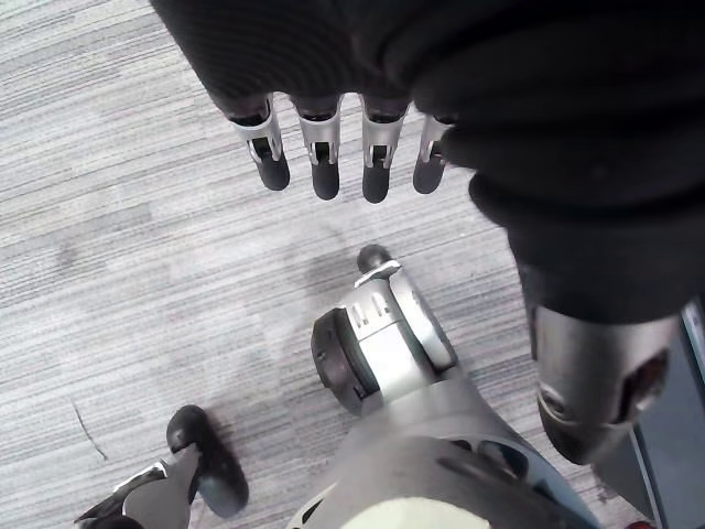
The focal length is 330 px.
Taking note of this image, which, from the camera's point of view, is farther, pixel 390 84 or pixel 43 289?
pixel 43 289

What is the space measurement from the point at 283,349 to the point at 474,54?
52.6cm

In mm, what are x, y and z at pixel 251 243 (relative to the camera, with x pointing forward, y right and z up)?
(541, -181, 51)

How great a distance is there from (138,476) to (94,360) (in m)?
0.25

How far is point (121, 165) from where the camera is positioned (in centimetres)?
54.5

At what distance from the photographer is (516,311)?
54.3cm

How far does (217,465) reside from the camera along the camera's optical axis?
0.49 m

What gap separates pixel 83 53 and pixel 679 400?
40.79 inches

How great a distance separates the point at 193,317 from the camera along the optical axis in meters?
0.53

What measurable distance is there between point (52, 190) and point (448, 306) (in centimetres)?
67.2

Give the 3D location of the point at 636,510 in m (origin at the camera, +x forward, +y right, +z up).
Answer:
(0.509, 0.419, -0.363)

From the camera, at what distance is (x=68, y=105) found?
55.1 cm

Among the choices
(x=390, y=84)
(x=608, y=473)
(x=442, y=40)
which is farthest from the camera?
(x=608, y=473)

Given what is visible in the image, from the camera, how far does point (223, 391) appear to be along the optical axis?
0.53 m

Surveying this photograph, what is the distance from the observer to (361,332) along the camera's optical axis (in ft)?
0.67

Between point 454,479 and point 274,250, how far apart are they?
1.639 feet

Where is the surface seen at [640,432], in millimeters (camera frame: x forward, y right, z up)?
(428, 355, -202)

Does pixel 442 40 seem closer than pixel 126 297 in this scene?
Yes

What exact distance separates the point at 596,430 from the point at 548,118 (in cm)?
8.9

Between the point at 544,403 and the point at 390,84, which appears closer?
the point at 390,84

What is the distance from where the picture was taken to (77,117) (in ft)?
1.80

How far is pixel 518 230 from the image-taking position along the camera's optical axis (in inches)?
2.70

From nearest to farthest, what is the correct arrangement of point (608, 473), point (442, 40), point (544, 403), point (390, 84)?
point (442, 40) → point (390, 84) → point (544, 403) → point (608, 473)
